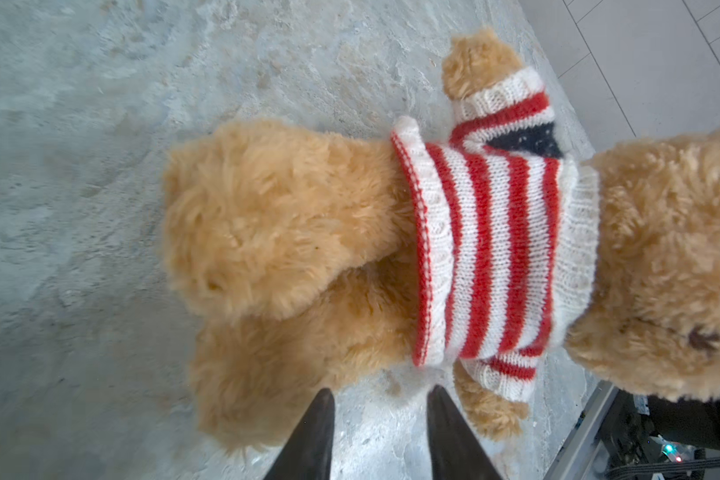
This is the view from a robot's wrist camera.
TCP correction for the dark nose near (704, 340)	right: 12.2 cm, then up: 0.5 cm
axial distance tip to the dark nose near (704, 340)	1.9 cm
